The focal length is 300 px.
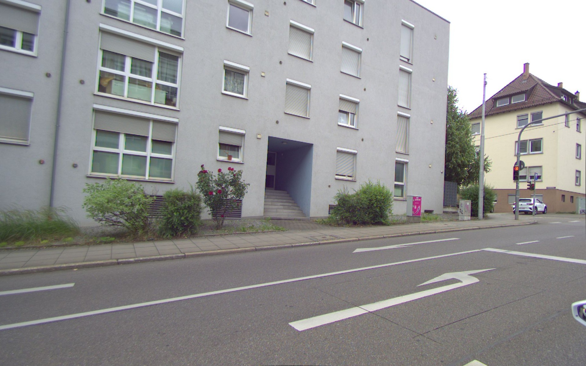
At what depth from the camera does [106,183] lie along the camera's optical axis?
29.3 ft

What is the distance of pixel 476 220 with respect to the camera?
1566 centimetres

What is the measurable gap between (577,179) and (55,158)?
154ft

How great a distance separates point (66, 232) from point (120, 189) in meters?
1.92

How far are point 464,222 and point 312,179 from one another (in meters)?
7.55

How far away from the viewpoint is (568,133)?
109 ft

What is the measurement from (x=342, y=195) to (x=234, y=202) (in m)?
4.88

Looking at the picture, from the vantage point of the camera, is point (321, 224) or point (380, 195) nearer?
point (321, 224)

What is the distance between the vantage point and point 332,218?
13.4m

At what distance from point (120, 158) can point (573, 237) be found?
16124 millimetres

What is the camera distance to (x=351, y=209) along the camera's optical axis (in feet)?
42.9

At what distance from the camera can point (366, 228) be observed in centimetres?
1182

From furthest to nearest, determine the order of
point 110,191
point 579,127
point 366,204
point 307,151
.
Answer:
1. point 579,127
2. point 307,151
3. point 366,204
4. point 110,191

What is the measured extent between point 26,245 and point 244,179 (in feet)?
24.3

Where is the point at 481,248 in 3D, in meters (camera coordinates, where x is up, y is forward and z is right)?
(-1.64, 8.13, 5.04)

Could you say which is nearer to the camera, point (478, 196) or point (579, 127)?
point (478, 196)

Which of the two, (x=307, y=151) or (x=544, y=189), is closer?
(x=307, y=151)

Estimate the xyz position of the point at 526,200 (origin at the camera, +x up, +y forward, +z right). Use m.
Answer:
(-1.44, 28.90, 22.25)

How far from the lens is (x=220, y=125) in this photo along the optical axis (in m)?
12.6

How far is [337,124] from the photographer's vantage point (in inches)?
622

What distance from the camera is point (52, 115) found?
978 cm

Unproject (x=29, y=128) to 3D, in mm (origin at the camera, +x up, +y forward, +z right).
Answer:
(1707, 9490, -8388)

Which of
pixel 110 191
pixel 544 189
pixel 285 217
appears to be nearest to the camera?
pixel 110 191
